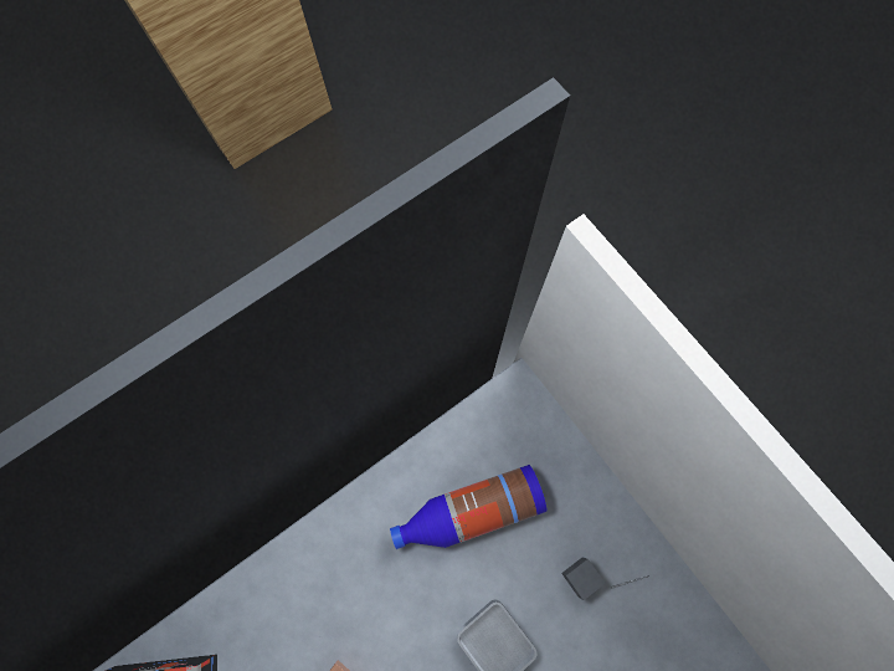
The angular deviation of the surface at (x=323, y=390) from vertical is 0°.
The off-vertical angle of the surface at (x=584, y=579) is 90°.
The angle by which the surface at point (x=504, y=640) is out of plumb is 90°.
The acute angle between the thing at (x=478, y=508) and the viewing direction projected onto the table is 74°.
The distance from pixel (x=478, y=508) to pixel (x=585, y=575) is 0.172m.
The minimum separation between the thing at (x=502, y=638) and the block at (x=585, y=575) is 0.089m.
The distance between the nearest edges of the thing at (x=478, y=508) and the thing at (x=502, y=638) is 0.089m.
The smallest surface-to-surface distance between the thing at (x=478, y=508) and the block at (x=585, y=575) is 0.082m.
